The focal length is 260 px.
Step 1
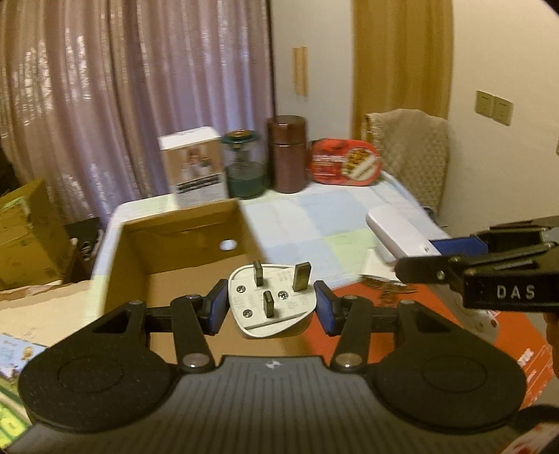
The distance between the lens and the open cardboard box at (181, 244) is 44.7 cm.
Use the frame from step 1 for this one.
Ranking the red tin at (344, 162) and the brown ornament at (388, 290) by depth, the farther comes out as the red tin.
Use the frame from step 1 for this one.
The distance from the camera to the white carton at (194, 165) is 56.9 cm.
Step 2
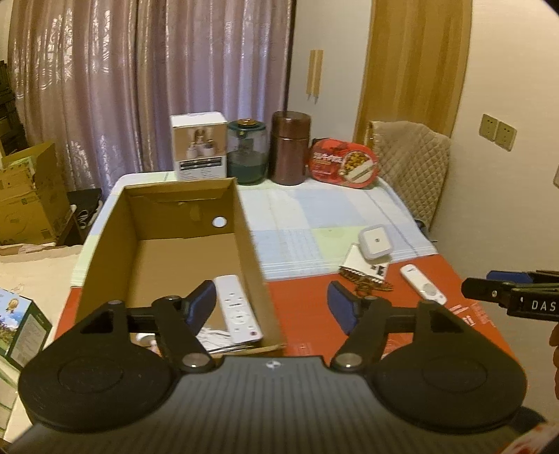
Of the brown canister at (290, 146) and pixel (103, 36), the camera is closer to the brown canister at (290, 146).
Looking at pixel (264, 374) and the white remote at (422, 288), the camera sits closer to pixel (264, 374).
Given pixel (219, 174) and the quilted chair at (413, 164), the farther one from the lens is the quilted chair at (413, 164).
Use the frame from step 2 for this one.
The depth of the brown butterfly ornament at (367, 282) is 43.8 cm.
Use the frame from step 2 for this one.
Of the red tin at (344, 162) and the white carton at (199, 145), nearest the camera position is the white carton.
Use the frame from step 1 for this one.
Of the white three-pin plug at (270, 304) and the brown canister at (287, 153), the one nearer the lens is the white three-pin plug.
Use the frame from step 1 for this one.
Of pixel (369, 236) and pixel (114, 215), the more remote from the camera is pixel (114, 215).
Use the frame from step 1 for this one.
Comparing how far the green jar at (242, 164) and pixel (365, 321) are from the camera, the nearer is pixel (365, 321).
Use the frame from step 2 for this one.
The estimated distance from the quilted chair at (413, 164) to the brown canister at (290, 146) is 49.6 cm.
